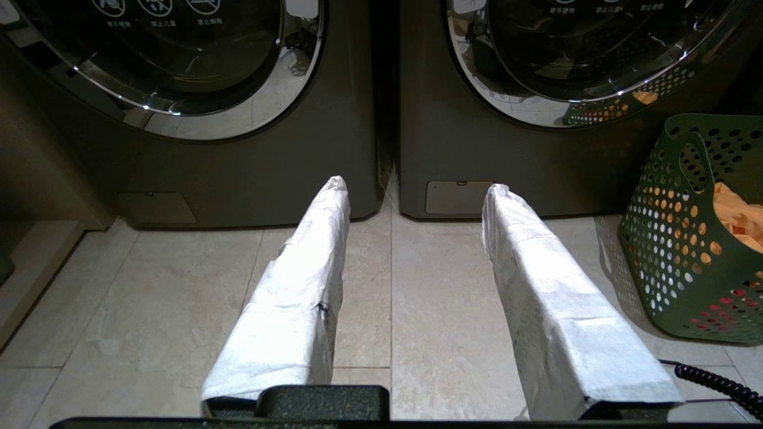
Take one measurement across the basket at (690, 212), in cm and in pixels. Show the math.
Real size ≈ 45.2 cm
Edges: (690, 113), (690, 338)
Size in the image = 338 - 113 = 225 px
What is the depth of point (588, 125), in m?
0.788
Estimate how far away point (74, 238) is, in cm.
97.2
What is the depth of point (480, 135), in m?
0.805
